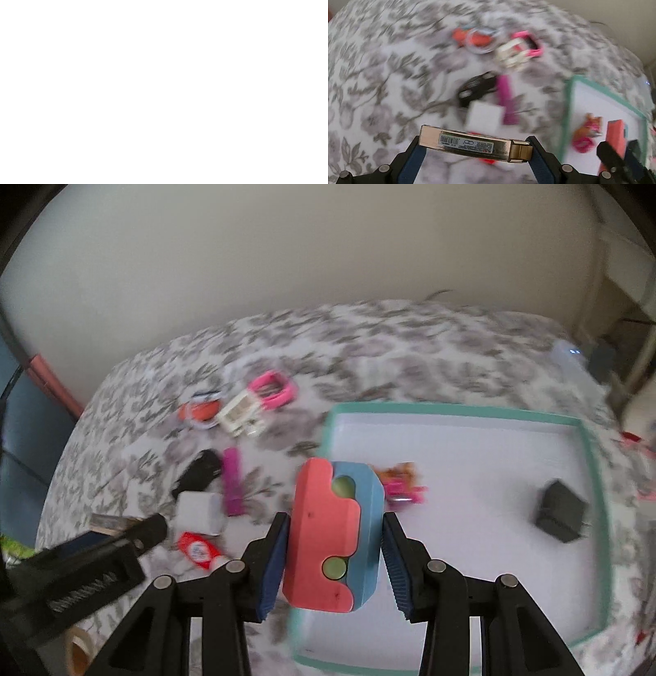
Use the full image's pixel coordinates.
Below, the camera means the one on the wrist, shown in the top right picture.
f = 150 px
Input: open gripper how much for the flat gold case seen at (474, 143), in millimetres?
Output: 16 mm
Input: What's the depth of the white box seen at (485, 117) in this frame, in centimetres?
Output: 19.8 cm
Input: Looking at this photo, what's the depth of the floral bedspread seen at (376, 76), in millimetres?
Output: 250 mm
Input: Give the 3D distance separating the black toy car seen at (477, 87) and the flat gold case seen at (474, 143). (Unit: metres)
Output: 0.122 m
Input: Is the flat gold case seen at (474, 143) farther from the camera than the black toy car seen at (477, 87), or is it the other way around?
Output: The black toy car
